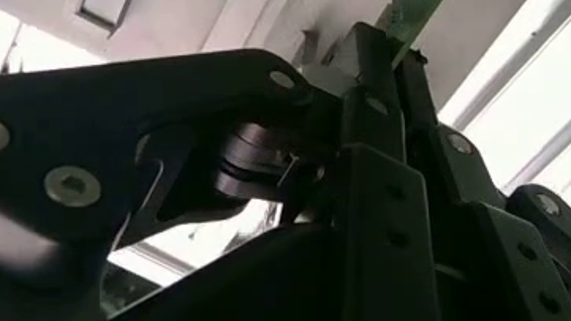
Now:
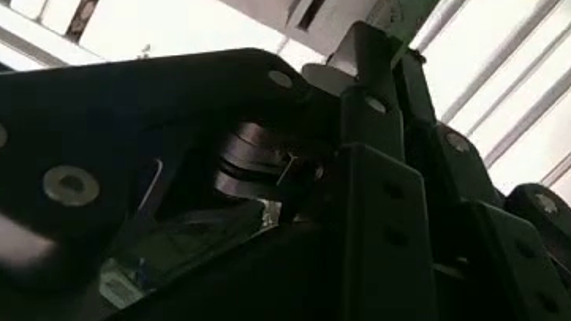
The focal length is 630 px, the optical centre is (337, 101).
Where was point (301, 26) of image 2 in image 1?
hidden
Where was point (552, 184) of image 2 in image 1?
out of view
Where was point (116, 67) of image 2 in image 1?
on the gripper
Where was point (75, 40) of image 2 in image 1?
out of view
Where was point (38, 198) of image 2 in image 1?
on the gripper
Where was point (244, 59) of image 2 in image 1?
on the gripper
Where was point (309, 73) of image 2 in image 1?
on the gripper
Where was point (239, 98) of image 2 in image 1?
on the gripper
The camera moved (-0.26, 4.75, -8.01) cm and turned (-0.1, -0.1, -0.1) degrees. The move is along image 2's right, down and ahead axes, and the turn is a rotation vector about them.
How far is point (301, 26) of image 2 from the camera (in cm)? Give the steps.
Same point in image 1: hidden, so can't triangulate
Estimated depth ≈ 30.3 cm
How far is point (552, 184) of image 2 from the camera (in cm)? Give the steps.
Same point in image 1: out of view, so can't triangulate
Estimated depth ≈ 37.9 cm
